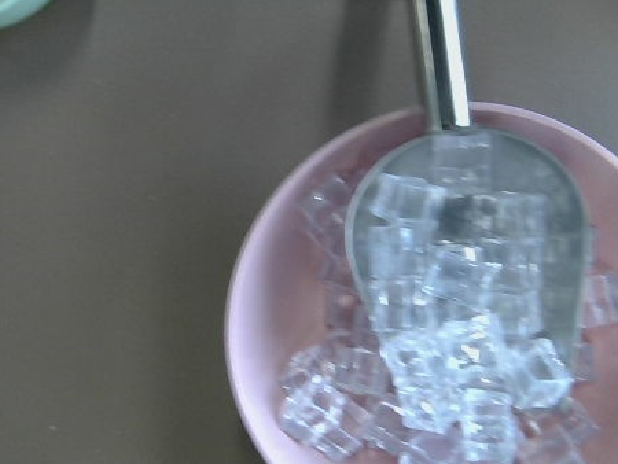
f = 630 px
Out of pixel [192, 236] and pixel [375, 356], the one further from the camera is pixel [192, 236].
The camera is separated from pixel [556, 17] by 36.6 cm.
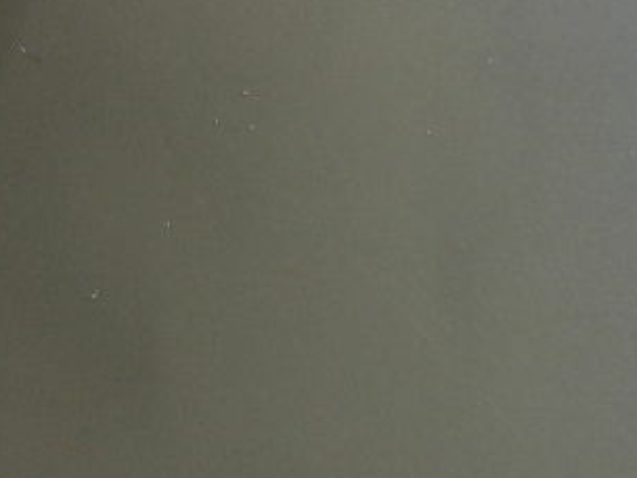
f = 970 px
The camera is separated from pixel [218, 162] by 27.0 cm.
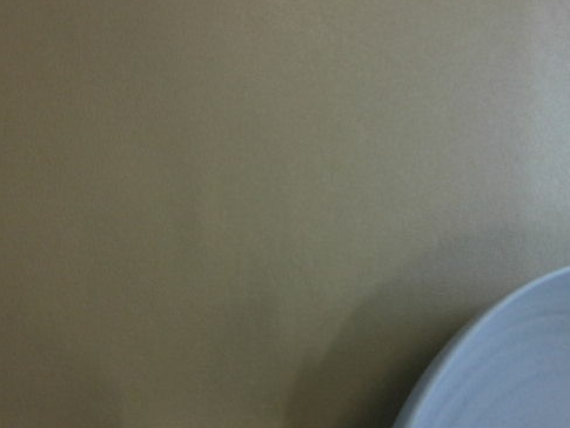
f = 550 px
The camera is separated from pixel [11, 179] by 16.0 cm.
